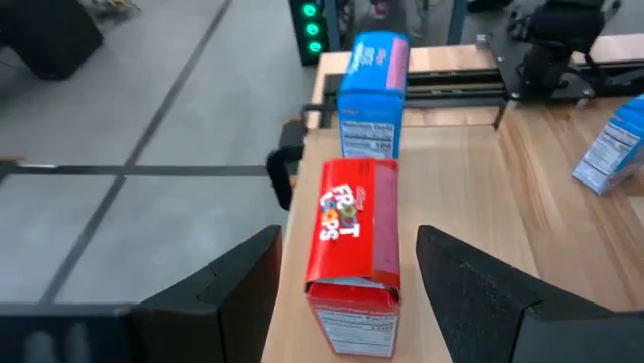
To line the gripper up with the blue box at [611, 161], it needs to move three hundred forty-two millimetres to the right.
